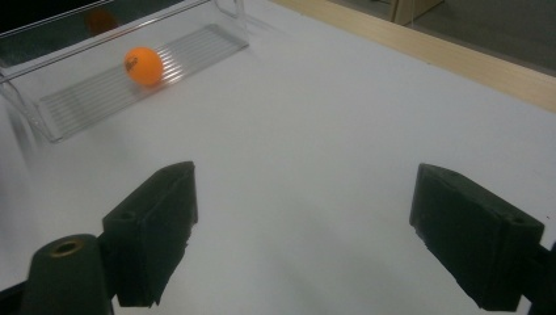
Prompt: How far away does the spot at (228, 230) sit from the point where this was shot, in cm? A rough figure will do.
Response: 21 cm

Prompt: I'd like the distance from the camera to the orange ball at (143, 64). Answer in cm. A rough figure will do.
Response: 30 cm

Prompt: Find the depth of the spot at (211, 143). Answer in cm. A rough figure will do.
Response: 27 cm

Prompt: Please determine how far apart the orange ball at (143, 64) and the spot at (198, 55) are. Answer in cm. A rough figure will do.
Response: 8 cm

